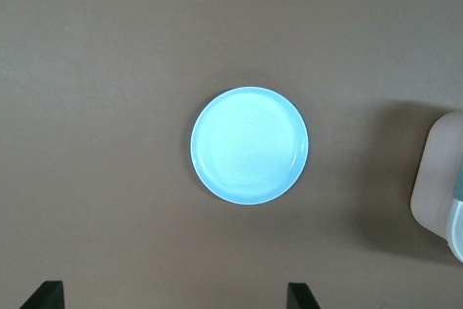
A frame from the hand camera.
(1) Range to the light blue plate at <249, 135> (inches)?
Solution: About 23.9 inches
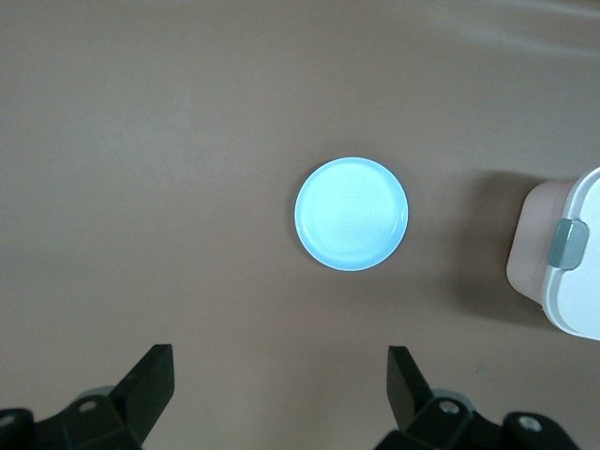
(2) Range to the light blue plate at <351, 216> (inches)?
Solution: About 24.0 inches
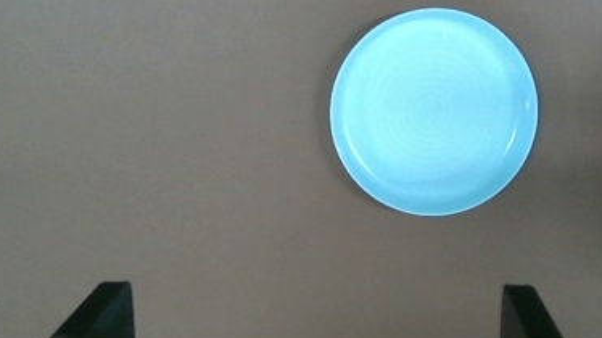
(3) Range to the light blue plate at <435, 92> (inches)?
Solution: About 22.5 inches
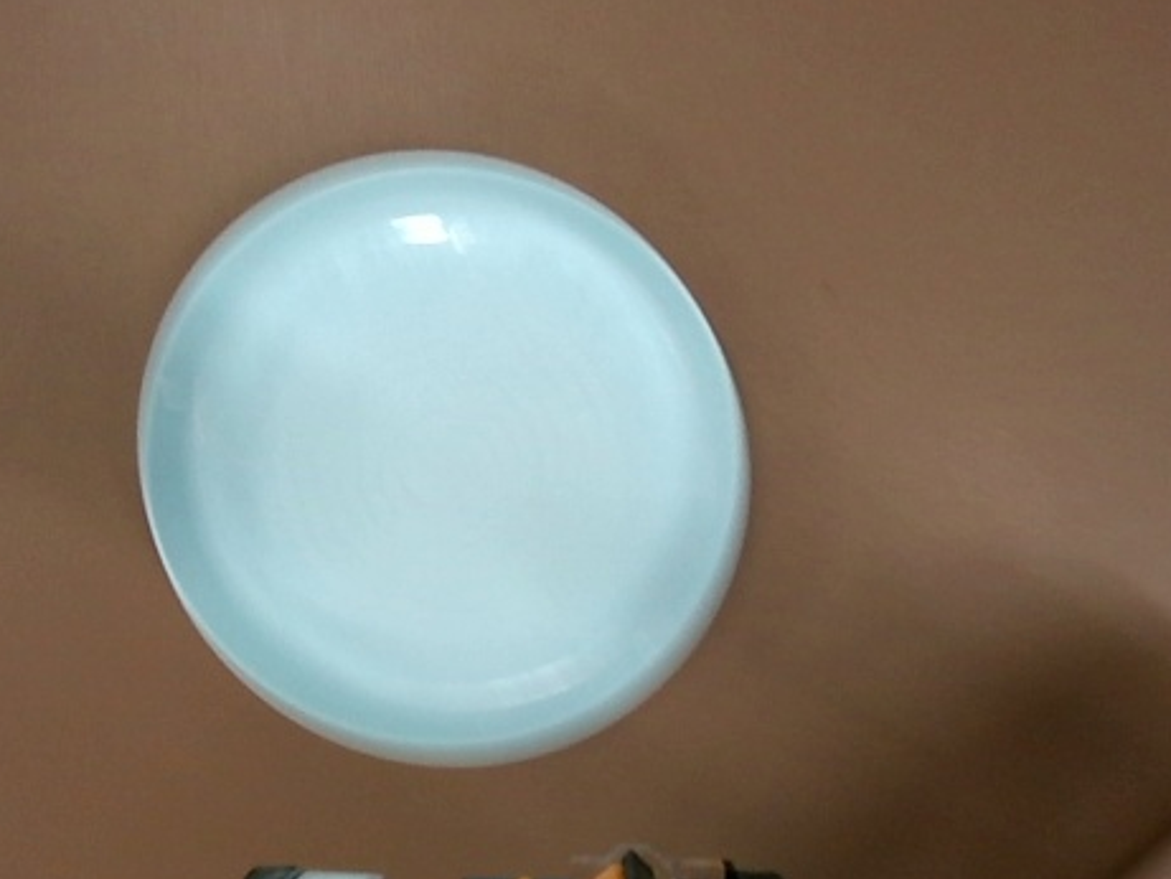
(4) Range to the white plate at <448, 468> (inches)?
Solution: About 12.6 inches
